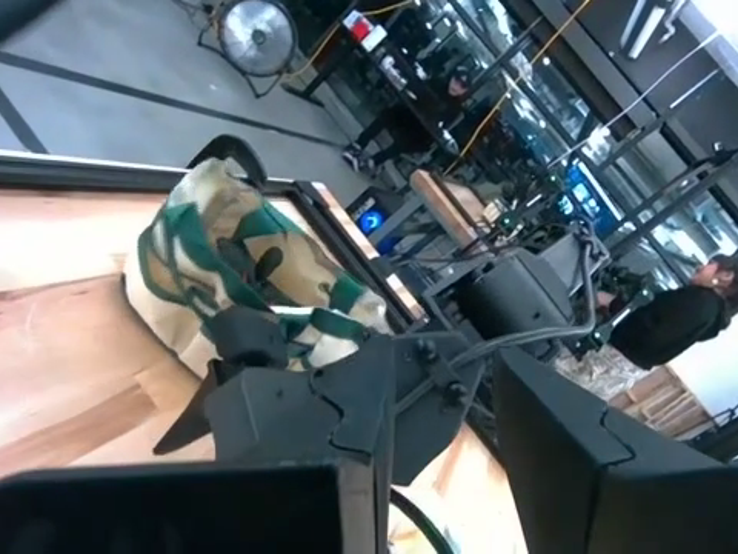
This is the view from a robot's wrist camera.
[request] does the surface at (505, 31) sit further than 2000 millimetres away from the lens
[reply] Yes.
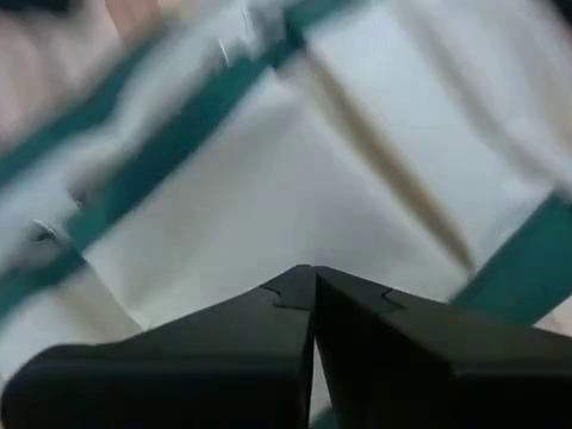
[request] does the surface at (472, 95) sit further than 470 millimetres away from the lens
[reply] No.
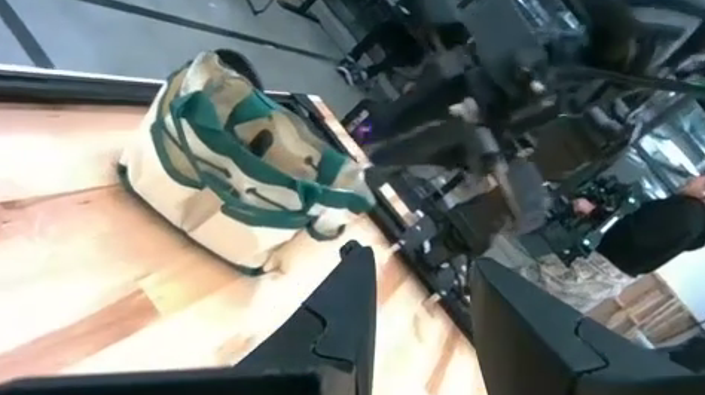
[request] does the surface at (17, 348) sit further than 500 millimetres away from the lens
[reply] No.
